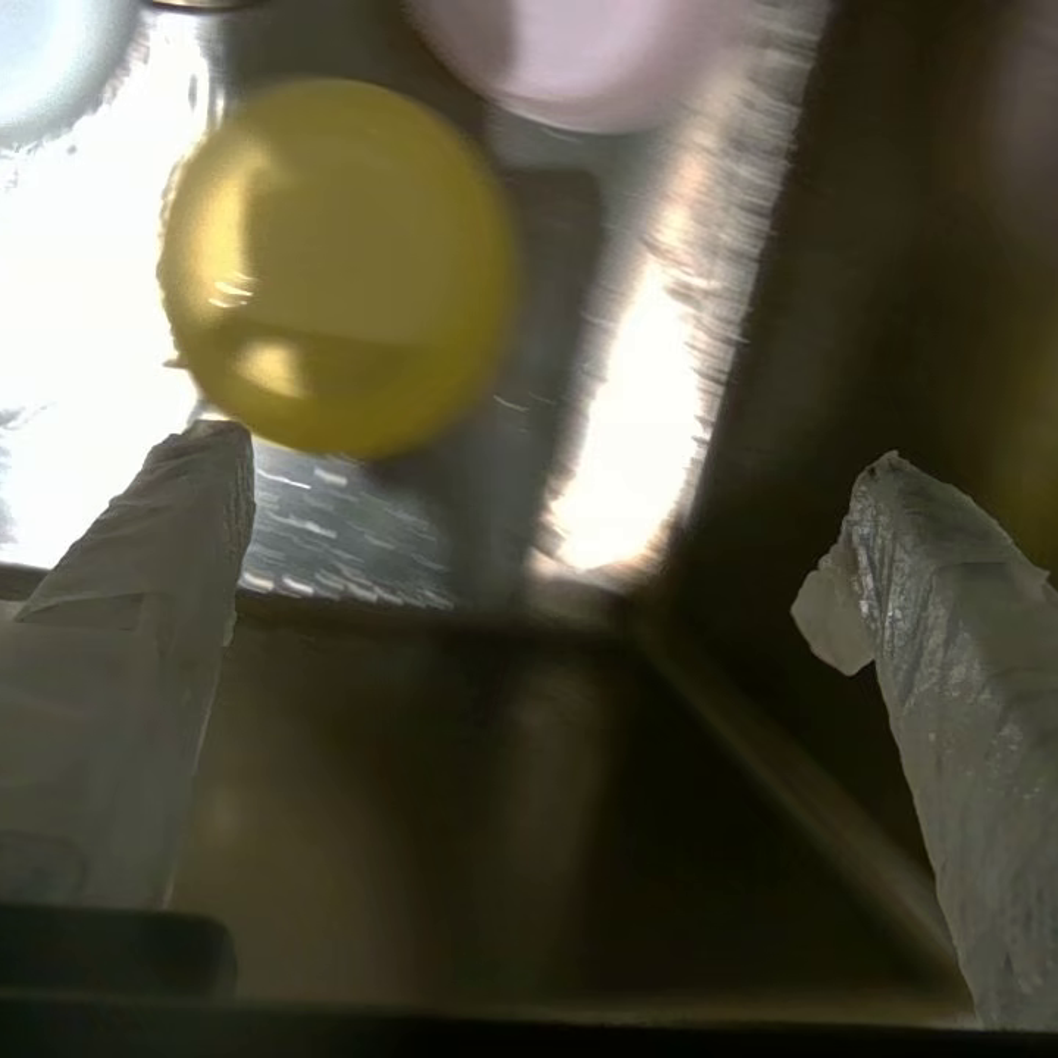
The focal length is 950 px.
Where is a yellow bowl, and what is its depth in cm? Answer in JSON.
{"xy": [299, 328], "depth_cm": 33.7}
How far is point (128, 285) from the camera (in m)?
0.334
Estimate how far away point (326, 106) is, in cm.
31.8
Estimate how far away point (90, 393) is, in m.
0.340
